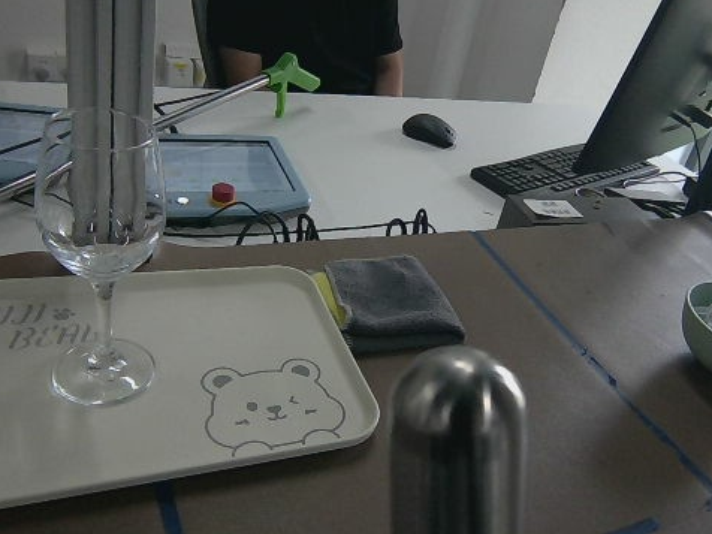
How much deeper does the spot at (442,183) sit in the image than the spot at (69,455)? around 70.6 centimetres
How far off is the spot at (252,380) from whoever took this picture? around 54.6 centimetres
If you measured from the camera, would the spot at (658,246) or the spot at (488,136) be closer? the spot at (658,246)
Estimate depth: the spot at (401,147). around 127.0 centimetres
